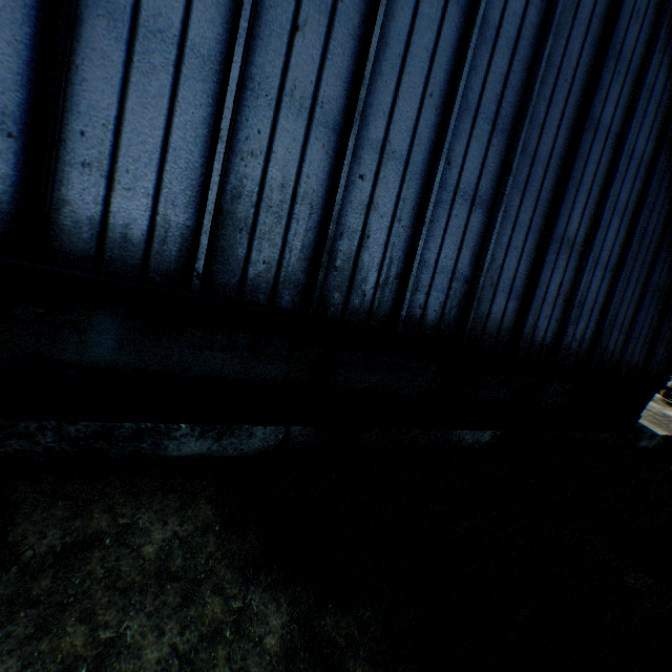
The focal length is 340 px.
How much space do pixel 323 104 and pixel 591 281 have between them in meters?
6.77

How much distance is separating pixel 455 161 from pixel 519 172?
1.46 meters

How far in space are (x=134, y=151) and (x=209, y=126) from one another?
2.59 feet

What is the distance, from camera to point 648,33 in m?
6.40

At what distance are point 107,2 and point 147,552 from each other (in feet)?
16.6

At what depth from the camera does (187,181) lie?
11.6ft

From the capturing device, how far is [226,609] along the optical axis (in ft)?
9.87

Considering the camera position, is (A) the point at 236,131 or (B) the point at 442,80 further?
(B) the point at 442,80

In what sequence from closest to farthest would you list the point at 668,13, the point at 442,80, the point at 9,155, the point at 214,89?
the point at 9,155
the point at 214,89
the point at 442,80
the point at 668,13

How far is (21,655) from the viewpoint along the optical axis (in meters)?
2.35

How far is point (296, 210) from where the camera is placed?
162 inches

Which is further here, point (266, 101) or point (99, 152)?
point (266, 101)

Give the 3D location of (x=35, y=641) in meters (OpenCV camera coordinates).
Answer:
(-2.18, 2.21, 2.44)

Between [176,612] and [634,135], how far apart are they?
10.7 m

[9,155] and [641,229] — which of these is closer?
[9,155]

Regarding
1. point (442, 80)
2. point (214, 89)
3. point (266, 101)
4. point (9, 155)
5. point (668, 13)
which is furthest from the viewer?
point (668, 13)

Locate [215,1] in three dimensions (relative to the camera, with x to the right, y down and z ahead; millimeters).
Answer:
(-1194, -3320, 3336)

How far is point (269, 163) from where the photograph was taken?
3871 mm

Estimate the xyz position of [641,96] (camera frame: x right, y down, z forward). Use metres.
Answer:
(5.91, -4.65, 6.51)

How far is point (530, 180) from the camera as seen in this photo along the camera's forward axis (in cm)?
582

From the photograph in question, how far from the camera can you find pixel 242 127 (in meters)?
3.67

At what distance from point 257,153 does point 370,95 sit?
170cm

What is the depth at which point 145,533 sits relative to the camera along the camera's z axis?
337 centimetres
